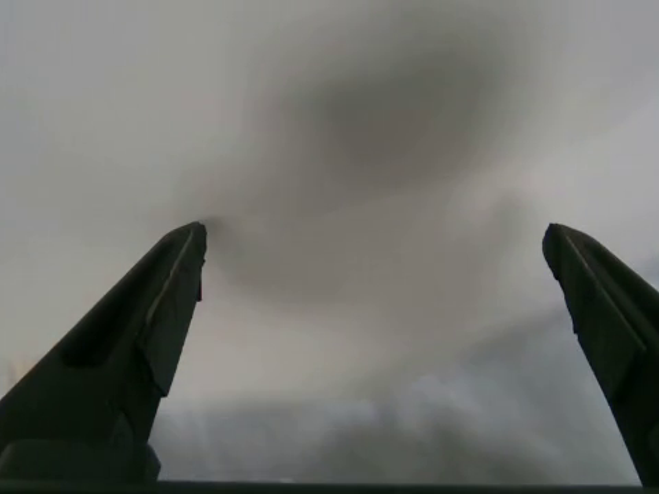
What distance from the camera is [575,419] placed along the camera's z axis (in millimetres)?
581

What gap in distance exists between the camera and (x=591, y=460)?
0.561m

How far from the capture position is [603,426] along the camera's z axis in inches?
22.17

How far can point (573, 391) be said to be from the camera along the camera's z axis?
1.917ft
